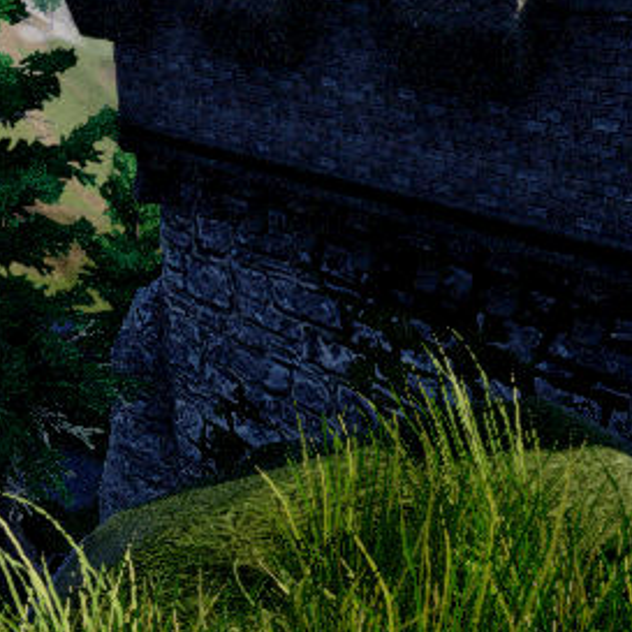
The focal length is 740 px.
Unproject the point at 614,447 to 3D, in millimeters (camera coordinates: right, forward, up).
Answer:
(1801, 4523, -777)

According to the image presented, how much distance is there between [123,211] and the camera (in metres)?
25.3

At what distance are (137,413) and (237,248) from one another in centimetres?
496

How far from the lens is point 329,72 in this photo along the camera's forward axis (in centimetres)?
853

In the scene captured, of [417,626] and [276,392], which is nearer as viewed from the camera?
[417,626]

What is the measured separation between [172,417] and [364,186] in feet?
24.5

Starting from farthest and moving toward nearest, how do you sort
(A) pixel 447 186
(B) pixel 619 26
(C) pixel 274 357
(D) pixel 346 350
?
(C) pixel 274 357 → (D) pixel 346 350 → (A) pixel 447 186 → (B) pixel 619 26

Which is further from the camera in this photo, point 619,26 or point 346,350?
point 346,350

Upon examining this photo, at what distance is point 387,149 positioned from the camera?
8345 mm

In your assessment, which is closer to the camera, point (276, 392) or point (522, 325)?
point (522, 325)

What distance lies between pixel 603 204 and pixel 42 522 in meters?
12.8

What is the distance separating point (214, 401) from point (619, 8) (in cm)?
919

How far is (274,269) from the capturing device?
1100 cm

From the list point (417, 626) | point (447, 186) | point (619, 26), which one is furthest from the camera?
point (447, 186)

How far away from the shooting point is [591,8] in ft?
20.7

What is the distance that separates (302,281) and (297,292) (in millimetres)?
226

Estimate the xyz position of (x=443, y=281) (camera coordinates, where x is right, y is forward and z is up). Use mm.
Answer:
(1554, 8978, 448)

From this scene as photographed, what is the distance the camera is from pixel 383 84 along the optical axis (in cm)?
810

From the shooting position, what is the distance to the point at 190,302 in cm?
1265

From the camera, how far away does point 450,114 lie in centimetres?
767

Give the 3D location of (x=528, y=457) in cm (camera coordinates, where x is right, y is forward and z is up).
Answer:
(120, 425, -78)

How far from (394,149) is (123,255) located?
17.3 m

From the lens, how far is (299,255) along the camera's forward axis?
10552mm
